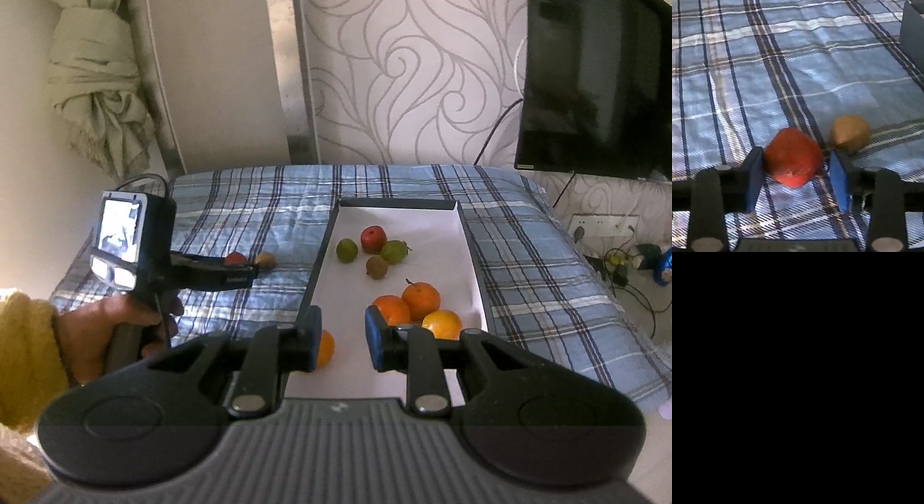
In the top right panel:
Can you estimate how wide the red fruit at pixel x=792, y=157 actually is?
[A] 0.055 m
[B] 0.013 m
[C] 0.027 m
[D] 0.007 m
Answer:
[C]
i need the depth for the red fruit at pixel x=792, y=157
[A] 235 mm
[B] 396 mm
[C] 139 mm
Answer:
[C]
